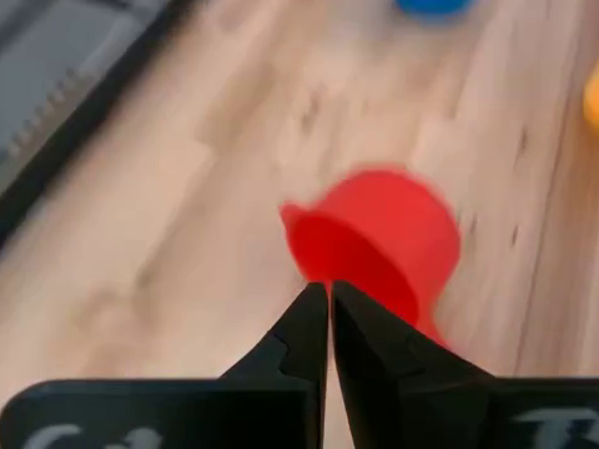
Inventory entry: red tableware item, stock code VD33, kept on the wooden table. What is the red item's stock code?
The red item's stock code is VD33.
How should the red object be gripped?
Close the fingers gently around its wall so it isn't squashed or rolled away.
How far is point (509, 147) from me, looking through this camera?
11.7 inches
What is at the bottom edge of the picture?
Black gripper fingers
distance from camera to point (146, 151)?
11.8 inches
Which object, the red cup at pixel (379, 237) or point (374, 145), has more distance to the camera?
point (374, 145)
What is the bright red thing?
It is a cup lying tipped on its side.
